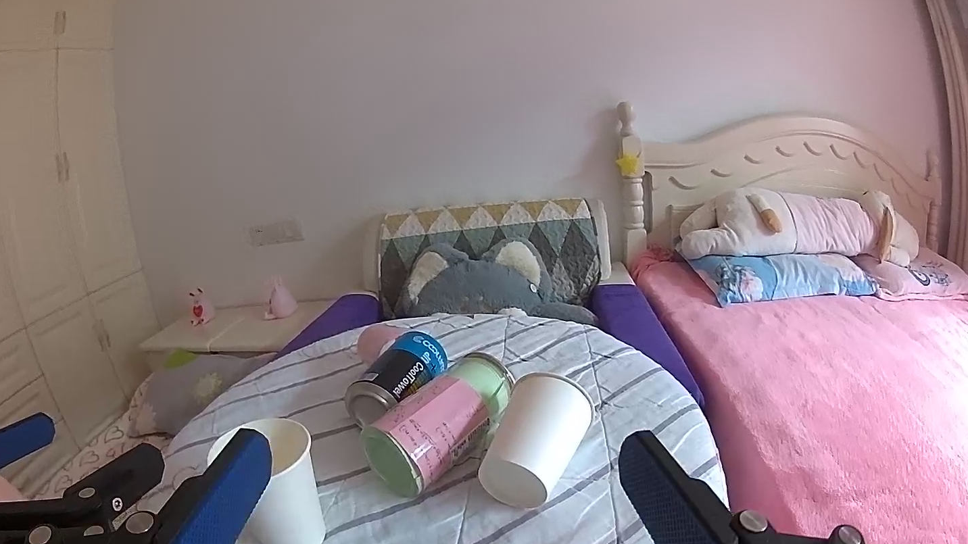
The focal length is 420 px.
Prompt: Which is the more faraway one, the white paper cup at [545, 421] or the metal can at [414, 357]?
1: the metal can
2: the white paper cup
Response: 1: the metal can

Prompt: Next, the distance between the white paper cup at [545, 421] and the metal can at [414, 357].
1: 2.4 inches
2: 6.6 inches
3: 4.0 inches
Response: 2: 6.6 inches

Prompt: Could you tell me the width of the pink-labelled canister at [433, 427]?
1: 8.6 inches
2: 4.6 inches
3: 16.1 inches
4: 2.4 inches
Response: 4: 2.4 inches

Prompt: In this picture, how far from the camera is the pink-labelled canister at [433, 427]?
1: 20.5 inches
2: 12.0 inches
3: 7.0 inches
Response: 2: 12.0 inches

